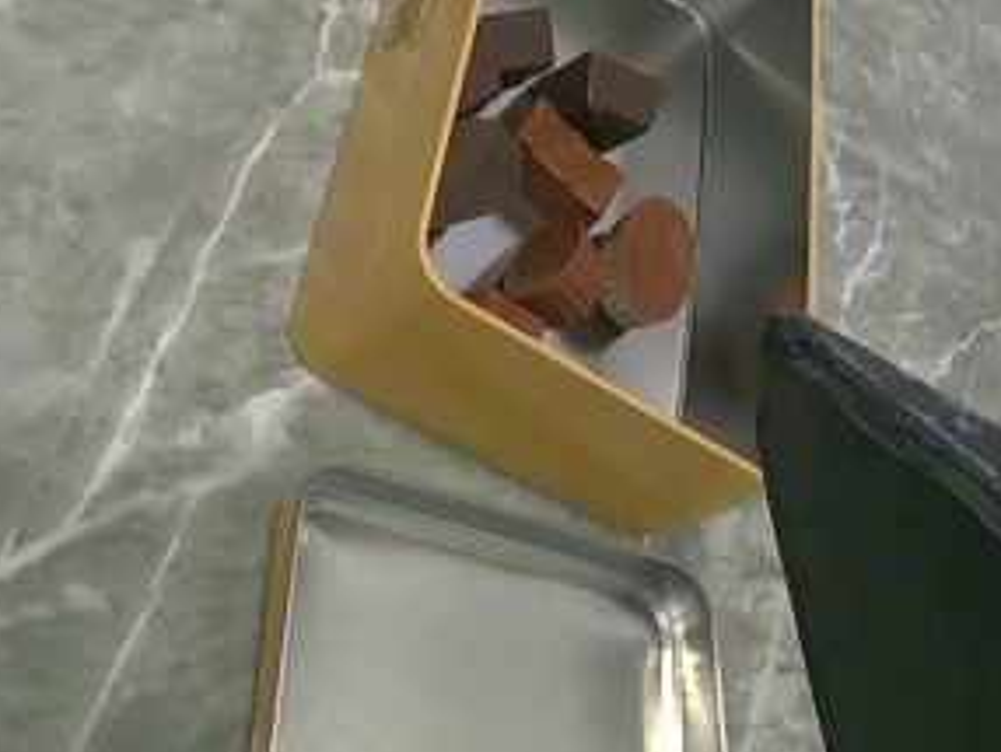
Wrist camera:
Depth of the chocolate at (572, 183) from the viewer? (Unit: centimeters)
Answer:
35.8 cm
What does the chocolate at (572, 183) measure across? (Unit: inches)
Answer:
1.3 in
